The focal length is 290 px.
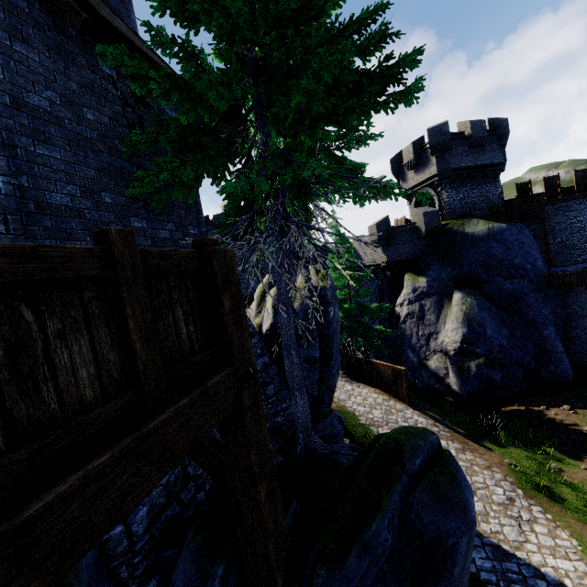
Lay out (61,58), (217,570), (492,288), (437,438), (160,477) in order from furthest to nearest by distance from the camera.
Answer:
(492,288) → (61,58) → (437,438) → (217,570) → (160,477)

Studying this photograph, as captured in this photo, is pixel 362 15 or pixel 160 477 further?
pixel 362 15

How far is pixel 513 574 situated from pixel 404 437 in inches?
309

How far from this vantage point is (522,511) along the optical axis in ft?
30.4

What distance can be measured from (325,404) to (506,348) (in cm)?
1272

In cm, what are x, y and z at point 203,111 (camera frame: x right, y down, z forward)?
(-145, -292, 470)

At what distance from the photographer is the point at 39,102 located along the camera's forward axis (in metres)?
4.54

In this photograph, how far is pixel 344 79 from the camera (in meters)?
3.98

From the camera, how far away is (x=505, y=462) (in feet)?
37.0

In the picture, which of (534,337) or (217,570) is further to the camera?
(534,337)

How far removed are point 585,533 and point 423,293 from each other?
13.5m

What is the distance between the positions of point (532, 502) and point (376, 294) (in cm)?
1753

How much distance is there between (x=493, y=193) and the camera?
22.8 m

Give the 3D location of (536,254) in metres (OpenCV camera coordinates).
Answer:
(15.45, -2.48, 18.69)

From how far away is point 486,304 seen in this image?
17578mm

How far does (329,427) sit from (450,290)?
55.6ft

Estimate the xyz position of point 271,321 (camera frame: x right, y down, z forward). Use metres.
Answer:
(-0.67, 0.87, 9.09)

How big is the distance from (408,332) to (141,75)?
19772mm

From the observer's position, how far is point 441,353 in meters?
18.3

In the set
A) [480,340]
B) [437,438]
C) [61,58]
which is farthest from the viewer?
[480,340]

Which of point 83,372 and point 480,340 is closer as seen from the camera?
point 83,372

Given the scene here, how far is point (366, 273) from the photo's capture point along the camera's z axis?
19.8m

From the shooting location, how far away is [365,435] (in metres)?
13.0
